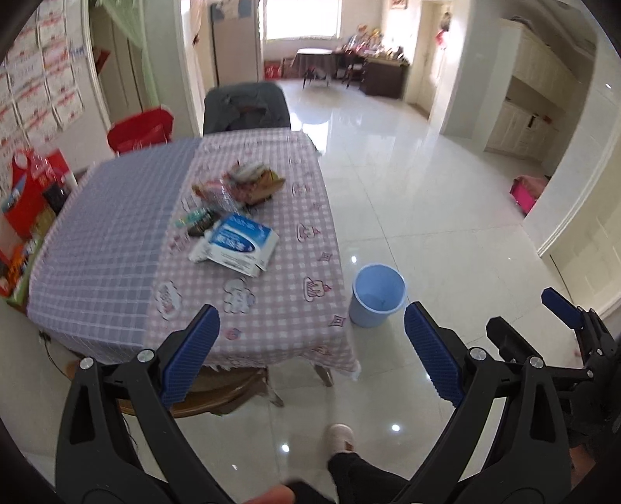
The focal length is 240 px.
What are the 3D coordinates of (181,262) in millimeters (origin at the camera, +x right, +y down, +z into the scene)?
(-298, 52, 489)

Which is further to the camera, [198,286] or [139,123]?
[139,123]

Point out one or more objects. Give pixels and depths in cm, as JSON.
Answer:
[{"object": "blue bucket", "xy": [376, 296], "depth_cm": 114.0}, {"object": "table", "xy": [271, 310], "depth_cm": 43.1}]

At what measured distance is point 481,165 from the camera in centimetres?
232.1

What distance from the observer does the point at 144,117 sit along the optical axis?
1015mm

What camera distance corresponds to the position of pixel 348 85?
402.6 cm

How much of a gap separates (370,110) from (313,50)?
173.6cm

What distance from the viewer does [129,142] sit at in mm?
1038

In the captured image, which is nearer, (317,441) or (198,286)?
(198,286)

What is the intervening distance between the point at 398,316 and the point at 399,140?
2.108m

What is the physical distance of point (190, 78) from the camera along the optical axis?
1873 mm

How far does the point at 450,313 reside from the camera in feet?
3.804

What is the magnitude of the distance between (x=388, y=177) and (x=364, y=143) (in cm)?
62.0

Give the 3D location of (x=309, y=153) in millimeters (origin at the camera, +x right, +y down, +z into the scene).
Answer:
(-6, -290, 775)

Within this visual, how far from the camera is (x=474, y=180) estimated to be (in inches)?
81.25

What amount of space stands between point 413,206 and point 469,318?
0.945 meters

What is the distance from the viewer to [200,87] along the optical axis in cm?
222.4

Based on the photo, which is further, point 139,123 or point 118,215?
point 139,123
